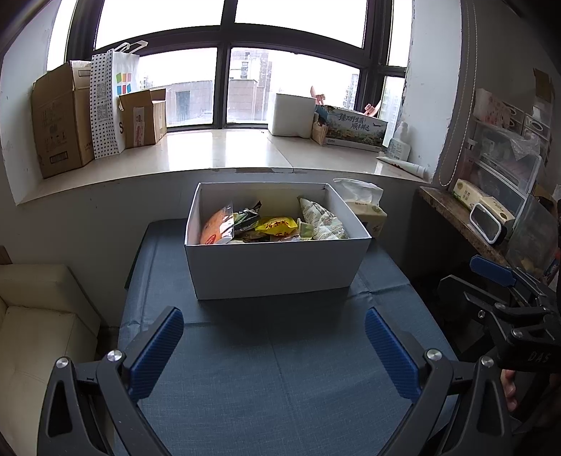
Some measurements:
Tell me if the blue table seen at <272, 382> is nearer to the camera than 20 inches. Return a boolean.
True
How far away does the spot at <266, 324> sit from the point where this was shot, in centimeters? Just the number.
32.0
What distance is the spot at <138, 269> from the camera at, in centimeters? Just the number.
37.1
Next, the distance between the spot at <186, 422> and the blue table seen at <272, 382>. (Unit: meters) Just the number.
0.131
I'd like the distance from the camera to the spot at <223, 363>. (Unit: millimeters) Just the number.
255
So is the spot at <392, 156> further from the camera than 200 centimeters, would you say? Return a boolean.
False
